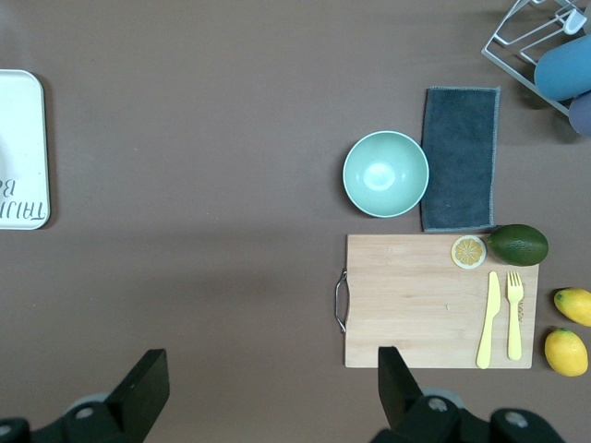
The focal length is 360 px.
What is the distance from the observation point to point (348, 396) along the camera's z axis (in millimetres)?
642

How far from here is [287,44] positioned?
583 millimetres

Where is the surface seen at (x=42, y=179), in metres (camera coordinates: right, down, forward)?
(-0.435, -0.074, 0.605)

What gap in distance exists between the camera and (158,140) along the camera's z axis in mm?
601

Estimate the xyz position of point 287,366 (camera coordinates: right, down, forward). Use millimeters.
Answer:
(-18, 258, 638)

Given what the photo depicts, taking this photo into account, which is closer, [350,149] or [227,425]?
[350,149]

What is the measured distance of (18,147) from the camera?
1.973ft

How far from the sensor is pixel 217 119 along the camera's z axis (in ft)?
1.957

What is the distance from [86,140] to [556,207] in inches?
31.90

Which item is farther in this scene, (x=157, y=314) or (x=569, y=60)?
(x=157, y=314)

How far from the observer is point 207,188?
23.96 inches

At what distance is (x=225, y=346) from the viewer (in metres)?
0.636

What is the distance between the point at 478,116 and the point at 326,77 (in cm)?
26.2

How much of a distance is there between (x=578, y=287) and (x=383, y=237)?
357 mm

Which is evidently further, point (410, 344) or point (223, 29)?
point (410, 344)

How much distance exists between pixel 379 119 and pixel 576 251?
0.412m

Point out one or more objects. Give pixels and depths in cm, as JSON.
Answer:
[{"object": "mint bowl", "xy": [386, 173], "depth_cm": 59.4}]

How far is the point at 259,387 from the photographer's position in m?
0.643
